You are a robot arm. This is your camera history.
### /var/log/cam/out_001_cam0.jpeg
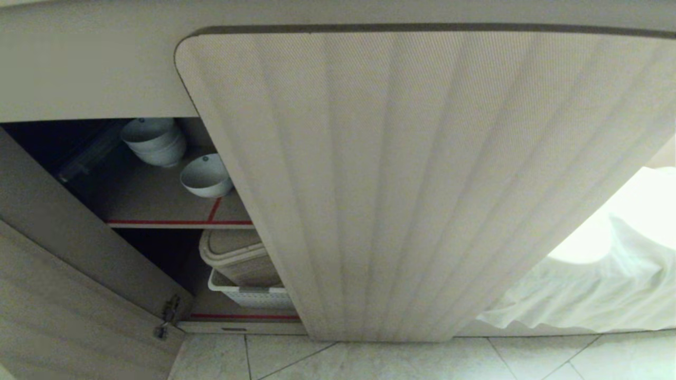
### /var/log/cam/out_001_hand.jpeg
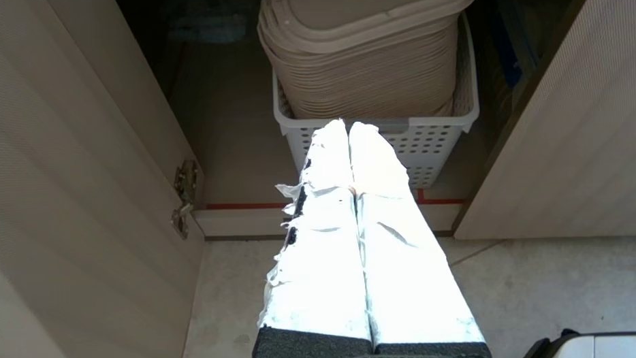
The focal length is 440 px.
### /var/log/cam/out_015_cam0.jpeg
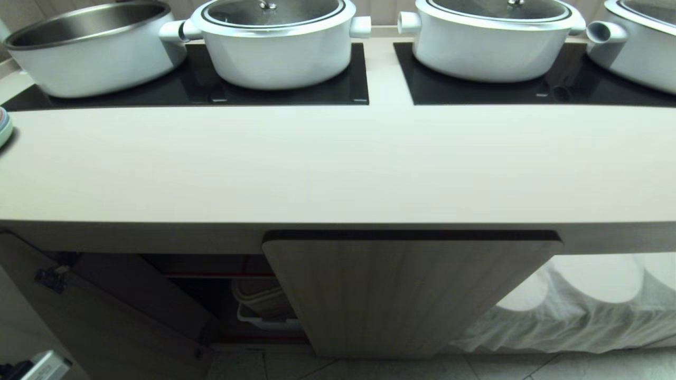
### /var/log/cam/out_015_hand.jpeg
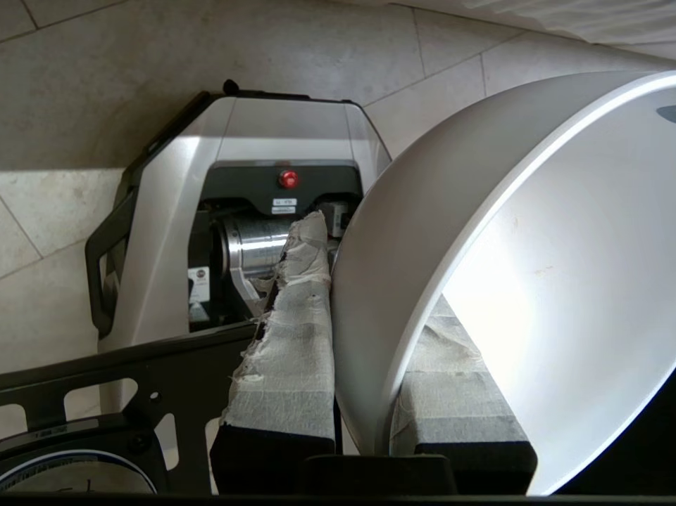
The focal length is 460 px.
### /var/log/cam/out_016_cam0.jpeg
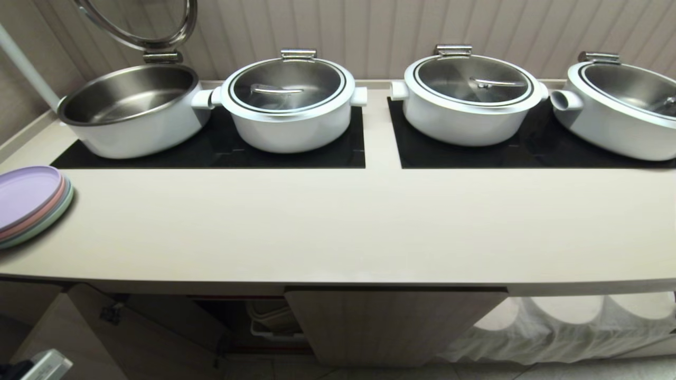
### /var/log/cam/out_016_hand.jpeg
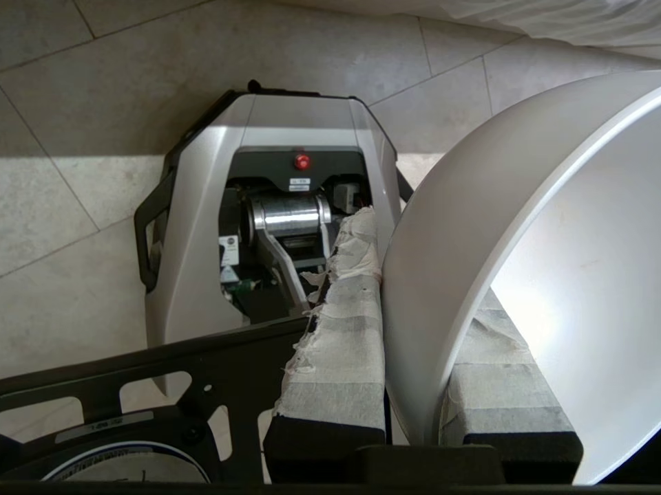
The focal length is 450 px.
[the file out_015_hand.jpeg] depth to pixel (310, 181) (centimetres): 74.4
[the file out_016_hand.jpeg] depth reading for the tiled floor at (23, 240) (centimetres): 93.4
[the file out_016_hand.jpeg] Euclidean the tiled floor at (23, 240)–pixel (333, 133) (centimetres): 66.6
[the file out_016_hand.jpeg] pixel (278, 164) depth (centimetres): 84.6
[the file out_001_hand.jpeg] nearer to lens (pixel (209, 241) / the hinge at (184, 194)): hinge at (184, 194)
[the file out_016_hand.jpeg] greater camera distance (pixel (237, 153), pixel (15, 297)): pixel (15, 297)
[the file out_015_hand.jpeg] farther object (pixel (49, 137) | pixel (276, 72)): pixel (276, 72)
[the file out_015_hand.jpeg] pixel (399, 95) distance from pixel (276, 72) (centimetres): 31.7
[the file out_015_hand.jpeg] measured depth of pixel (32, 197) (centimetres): 74.8
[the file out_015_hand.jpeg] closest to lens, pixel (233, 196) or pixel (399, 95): pixel (233, 196)
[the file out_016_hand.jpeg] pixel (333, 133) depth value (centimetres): 87.2
